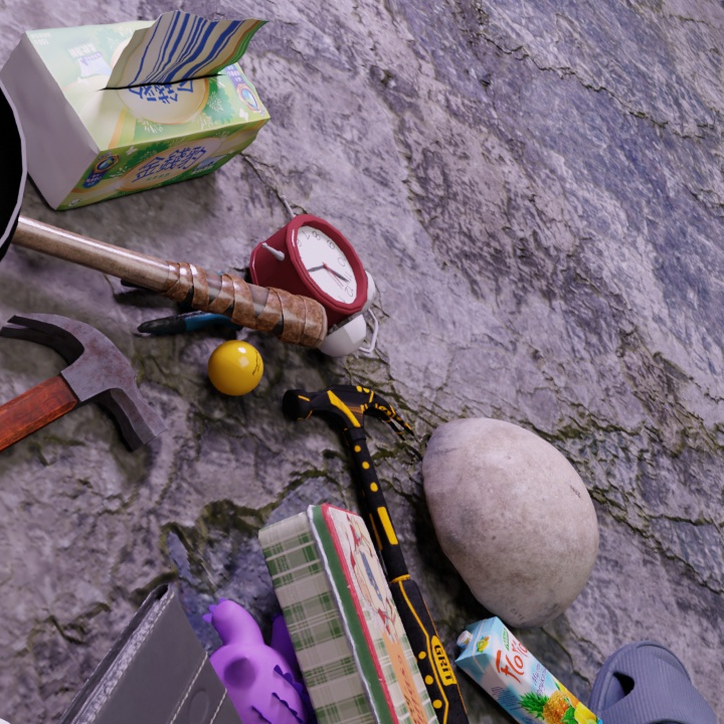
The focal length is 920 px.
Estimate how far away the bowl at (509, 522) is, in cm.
74.2
